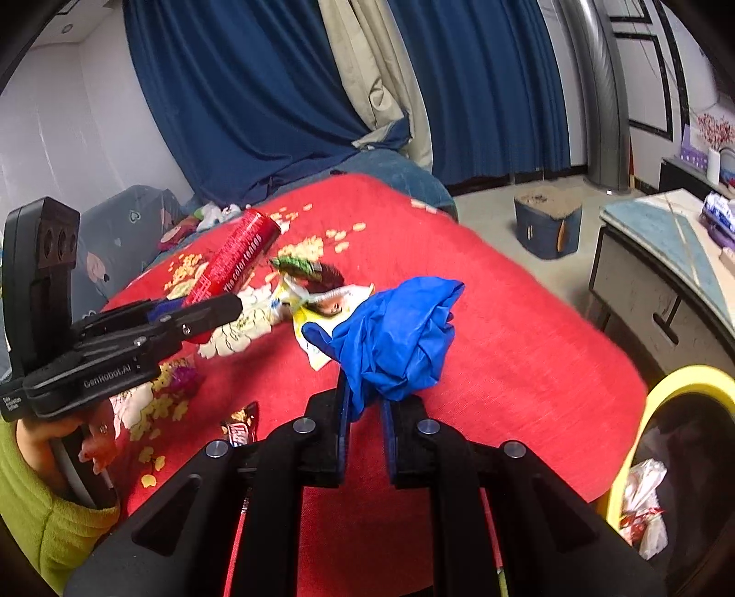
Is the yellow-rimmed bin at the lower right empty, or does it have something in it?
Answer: It has something in it
Measured from the camera, is the surface at <559, 314> farther than the surface at <360, 281>? (yes/no)
Answer: no
The surface at <248, 126> vs the crumpled blue glove near <395, 334>: is the first one farther from the camera? (yes/no)
Answer: yes
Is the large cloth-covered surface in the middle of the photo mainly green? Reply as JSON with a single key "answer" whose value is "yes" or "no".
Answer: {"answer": "no"}
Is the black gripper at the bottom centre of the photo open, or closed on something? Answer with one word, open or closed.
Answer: Closed
